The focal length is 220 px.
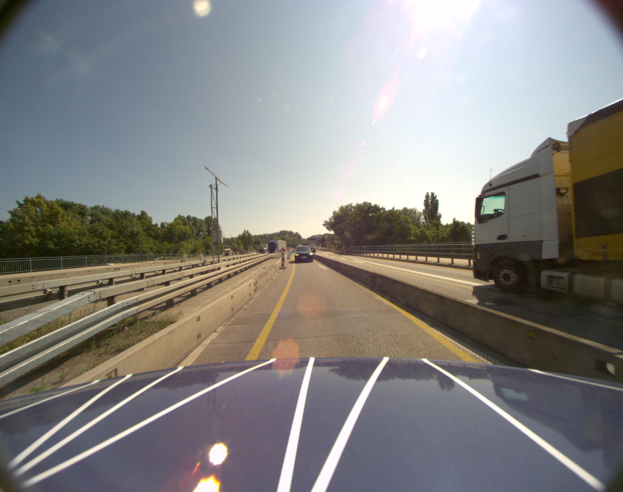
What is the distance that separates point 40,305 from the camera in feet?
16.4

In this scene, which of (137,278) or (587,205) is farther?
(137,278)

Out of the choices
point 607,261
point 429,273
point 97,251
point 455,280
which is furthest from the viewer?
point 97,251

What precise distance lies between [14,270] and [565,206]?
47491 mm

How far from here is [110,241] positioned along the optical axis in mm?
28683

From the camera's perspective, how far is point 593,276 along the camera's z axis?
14.0ft

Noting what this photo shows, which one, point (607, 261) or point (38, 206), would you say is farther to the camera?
point (38, 206)

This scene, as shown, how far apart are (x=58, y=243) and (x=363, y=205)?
148ft

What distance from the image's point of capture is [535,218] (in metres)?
5.21

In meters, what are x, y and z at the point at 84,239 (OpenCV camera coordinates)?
(-29.70, -1.20, 28.44)

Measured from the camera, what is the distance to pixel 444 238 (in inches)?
1438

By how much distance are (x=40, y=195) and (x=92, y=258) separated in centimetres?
1402

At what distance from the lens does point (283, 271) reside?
48.4 feet

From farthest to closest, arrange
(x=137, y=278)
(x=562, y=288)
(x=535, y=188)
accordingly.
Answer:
(x=137, y=278) → (x=535, y=188) → (x=562, y=288)

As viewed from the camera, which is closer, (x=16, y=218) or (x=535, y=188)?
(x=535, y=188)

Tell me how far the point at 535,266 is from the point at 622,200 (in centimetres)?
192

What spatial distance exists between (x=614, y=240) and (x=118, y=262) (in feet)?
130

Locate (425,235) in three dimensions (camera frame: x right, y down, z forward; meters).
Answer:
(17.86, -2.00, 34.74)

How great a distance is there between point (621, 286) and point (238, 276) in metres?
12.6

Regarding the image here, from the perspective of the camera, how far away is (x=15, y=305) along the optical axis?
4.58 m

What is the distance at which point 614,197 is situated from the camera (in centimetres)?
393

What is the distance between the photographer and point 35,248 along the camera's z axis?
27.7 m

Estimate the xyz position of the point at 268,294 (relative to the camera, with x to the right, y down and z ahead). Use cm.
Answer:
(-157, 163, 770)
